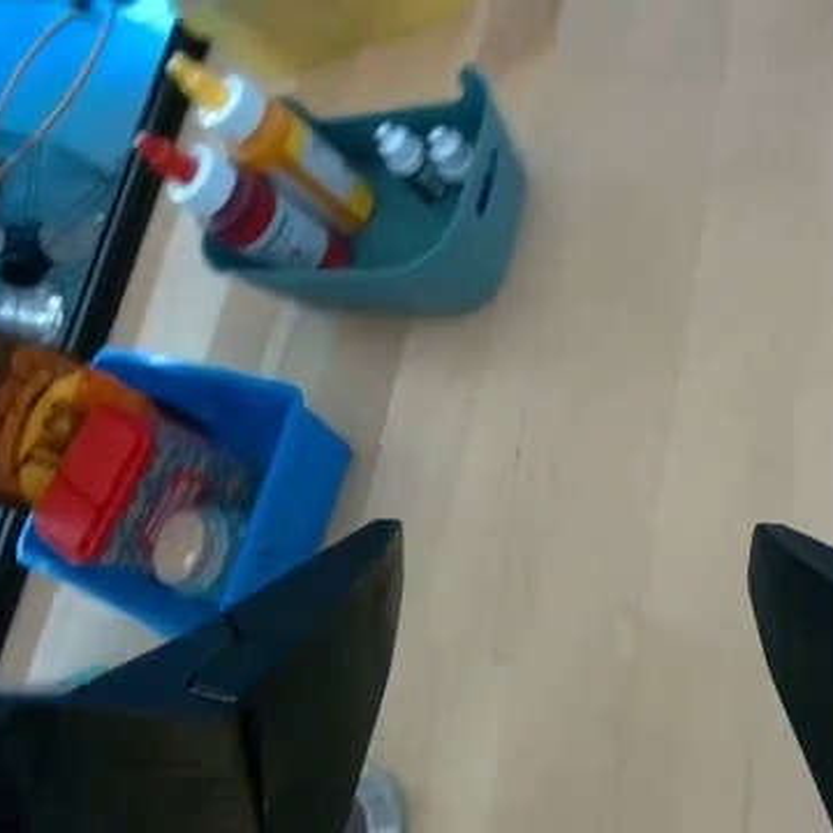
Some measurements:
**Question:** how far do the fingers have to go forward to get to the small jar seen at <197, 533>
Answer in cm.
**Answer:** 18.0 cm

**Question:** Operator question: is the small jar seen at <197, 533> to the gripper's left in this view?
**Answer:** Yes

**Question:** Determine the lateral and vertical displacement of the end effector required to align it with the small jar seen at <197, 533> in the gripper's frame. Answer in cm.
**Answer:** Left by 13.9 cm, down by 9.4 cm

